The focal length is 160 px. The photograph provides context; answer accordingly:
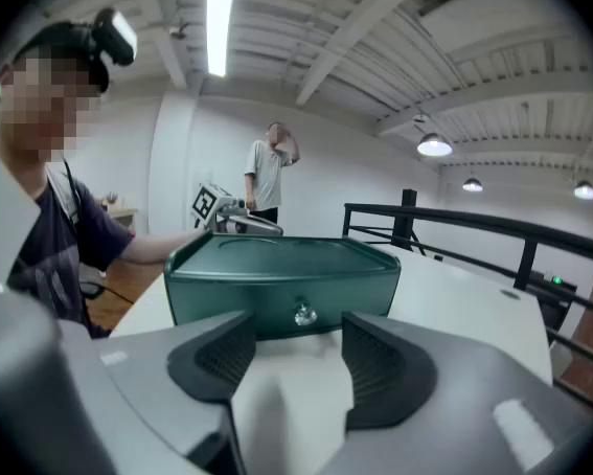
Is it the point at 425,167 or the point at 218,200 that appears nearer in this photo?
the point at 218,200

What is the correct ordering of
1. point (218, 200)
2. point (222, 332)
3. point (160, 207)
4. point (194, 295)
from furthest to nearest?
1. point (160, 207)
2. point (218, 200)
3. point (194, 295)
4. point (222, 332)

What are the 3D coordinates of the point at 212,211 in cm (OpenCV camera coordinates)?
(-16.8, -5.1, 29.6)

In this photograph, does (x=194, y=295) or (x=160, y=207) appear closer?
(x=194, y=295)

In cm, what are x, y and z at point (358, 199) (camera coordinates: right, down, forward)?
(100.7, -62.8, 243.7)

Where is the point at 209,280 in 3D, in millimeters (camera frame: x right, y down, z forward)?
(-73, 36, 121)

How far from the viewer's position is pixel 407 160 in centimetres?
256.2

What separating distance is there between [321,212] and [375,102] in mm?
1924

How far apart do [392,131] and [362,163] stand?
795 millimetres

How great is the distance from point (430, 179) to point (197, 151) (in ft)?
14.729

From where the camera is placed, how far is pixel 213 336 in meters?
0.058

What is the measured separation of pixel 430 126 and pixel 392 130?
70.5 centimetres

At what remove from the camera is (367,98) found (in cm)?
174.2

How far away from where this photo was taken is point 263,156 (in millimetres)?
1349

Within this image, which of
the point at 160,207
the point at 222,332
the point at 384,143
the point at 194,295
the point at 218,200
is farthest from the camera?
the point at 384,143

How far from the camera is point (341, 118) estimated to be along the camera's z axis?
82.92 inches

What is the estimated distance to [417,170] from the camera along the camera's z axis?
2.673 metres

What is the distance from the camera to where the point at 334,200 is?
7.659 ft

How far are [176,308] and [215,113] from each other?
2.502m

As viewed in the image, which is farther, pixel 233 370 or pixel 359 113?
pixel 359 113

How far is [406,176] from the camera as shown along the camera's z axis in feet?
8.588

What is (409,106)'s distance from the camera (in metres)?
1.610

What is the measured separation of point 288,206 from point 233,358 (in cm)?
216.9
